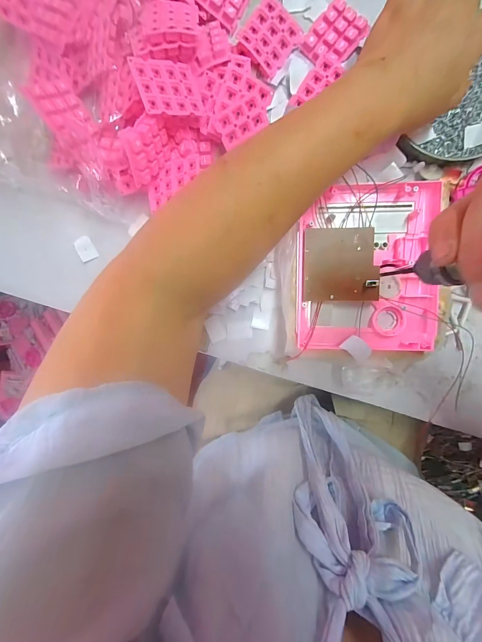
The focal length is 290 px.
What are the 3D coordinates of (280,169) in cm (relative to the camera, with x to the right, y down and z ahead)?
(2.5, -9.7, 18.2)

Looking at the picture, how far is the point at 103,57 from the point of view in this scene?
271 mm

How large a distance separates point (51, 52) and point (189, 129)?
167mm

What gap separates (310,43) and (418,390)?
1.281ft

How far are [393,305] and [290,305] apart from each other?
10.3 centimetres

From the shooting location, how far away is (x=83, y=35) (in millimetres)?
284

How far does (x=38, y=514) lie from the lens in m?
0.11

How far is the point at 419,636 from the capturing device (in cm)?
14.8

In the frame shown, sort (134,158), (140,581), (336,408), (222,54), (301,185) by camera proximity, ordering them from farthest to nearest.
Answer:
(336,408) > (222,54) > (134,158) > (301,185) > (140,581)

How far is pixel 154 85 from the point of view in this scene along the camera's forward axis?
25.7 centimetres

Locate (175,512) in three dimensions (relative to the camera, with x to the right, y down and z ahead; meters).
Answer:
(-0.033, 0.097, 0.145)

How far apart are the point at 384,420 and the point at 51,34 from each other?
1.945 ft

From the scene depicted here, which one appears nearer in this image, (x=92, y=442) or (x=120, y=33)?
(x=92, y=442)

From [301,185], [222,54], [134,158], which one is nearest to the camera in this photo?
[301,185]

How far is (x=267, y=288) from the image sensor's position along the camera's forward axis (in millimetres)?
327

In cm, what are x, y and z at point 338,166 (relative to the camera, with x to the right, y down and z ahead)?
(7.0, -11.2, 20.6)

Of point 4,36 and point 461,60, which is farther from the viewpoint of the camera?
point 4,36

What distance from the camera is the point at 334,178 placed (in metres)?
0.21

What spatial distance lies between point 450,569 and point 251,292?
0.887 feet

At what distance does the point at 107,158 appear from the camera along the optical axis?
28.4 centimetres

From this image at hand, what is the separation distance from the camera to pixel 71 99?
0.29 m

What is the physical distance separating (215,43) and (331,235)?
21.9cm
